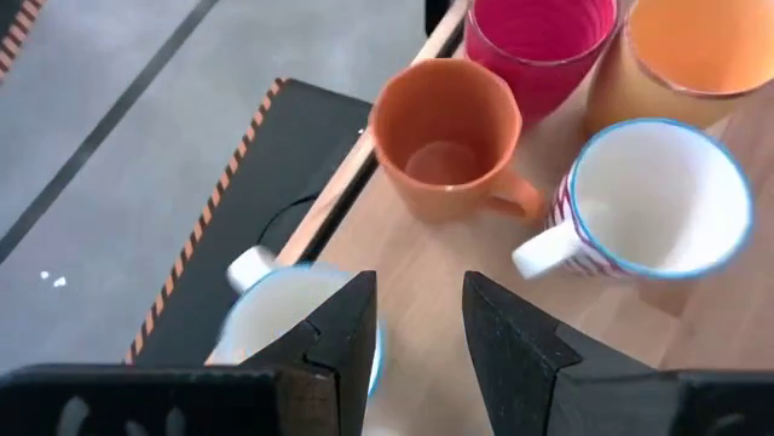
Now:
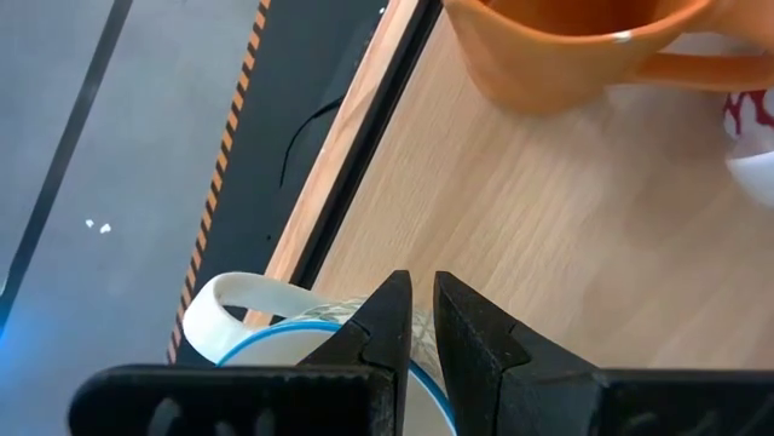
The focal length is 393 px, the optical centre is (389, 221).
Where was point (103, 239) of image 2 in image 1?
[57, 292]
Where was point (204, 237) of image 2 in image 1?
[162, 303]
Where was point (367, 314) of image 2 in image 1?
on the gripper
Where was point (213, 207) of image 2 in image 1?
[178, 275]
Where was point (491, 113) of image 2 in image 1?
[410, 217]
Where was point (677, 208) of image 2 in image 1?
[514, 287]
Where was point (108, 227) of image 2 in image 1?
[63, 281]
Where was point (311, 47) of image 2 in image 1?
[298, 146]
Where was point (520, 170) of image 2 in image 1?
[424, 254]
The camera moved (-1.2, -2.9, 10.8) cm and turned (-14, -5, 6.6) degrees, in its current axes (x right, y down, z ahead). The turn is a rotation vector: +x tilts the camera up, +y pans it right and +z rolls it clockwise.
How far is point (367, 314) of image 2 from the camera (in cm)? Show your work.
In image 1: it moves with the camera, so can't triangulate
Depth ≈ 7.8 cm
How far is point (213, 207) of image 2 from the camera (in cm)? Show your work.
In image 1: (178, 275)
Lens distortion: small
Without the rotation = (178, 275) rotated by (14, 5, -6.6) degrees = (224, 199)
Parallax in x = 224 − 213 = 11 px
Pixels from centre = 224 − 389 = -165 px
Depth = (focal length × move right − pixels from centre × move ahead) ÷ parallax = (393 × (-1.2) − (-165) × 10.8) ÷ 11 = (-471.6 − (-1782)) ÷ 11 = 1310.4 ÷ 11 = 119.1 cm
